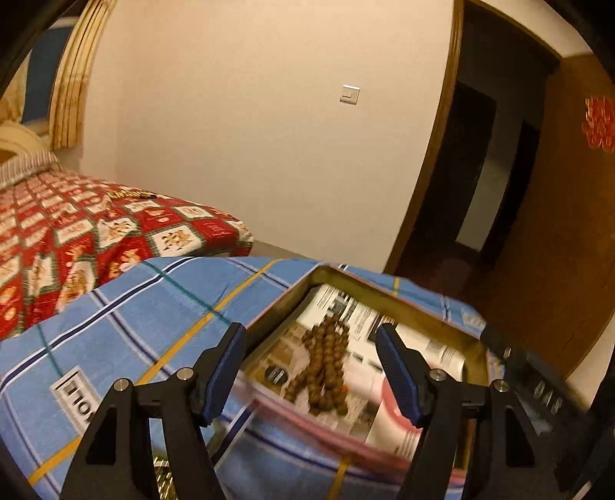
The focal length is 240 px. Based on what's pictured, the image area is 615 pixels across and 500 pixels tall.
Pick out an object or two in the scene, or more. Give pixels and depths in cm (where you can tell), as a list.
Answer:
- brown bead string (325, 369)
- open tin (388, 294): 21.4 cm

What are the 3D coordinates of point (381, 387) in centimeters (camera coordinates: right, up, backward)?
(6.0, -10.3, -17.4)

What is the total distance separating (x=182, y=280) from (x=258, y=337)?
0.108m

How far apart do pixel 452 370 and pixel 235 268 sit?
0.262 meters

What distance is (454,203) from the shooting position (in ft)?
7.552

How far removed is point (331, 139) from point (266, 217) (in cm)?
57.3

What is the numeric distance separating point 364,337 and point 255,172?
1.212m

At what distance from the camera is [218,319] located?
19.7 cm

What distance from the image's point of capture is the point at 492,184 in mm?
2045

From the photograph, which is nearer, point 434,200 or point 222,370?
point 222,370

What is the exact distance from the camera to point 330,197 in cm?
118.5

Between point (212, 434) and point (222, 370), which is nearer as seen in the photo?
point (222, 370)

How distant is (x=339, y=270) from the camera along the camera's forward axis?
0.228m

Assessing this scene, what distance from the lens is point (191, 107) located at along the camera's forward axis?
3.617 ft

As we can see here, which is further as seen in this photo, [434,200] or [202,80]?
[434,200]

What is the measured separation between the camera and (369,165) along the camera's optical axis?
3.471 feet

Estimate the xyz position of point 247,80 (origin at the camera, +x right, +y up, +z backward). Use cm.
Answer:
(-34.3, 100.8, -97.3)

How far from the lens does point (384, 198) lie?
1.113m
